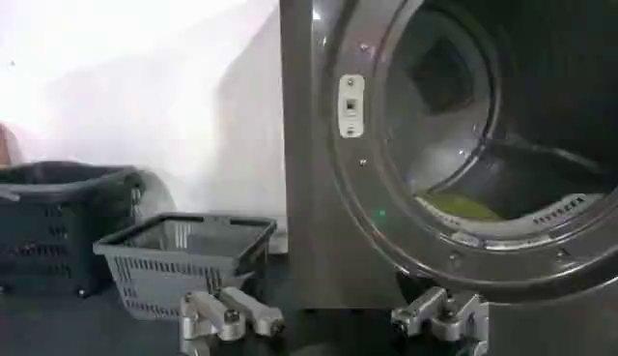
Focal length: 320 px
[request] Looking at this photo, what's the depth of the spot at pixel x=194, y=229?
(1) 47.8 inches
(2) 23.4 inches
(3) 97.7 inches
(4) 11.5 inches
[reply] 2
